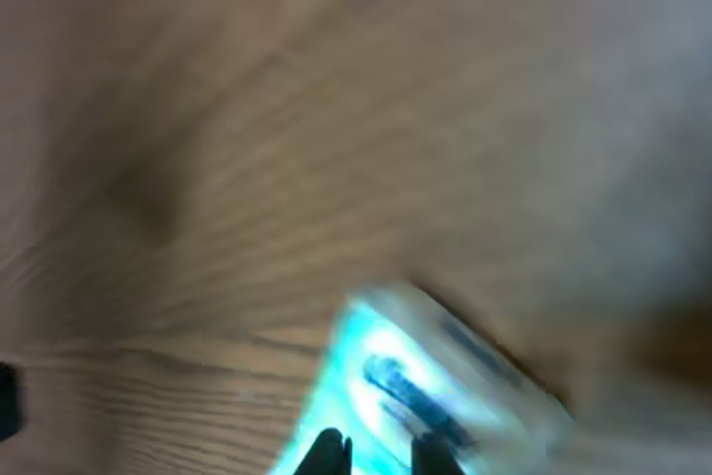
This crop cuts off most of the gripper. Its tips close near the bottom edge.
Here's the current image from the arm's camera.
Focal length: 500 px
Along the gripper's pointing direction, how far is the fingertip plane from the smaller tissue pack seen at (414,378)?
14 mm
